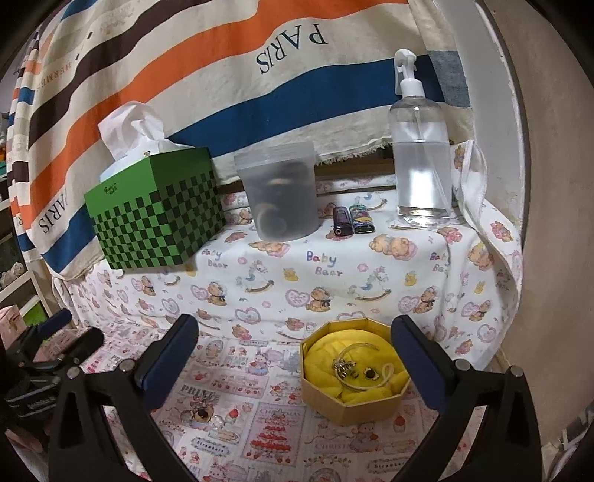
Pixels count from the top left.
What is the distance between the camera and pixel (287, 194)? Roughly 229 mm.
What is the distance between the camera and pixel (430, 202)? Roughly 229 mm.
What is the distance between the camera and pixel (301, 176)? Roughly 227 mm.
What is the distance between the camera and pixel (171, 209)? Roughly 226 mm.
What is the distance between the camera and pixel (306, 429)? Roughly 167 mm.
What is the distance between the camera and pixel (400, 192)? Roughly 241 mm.
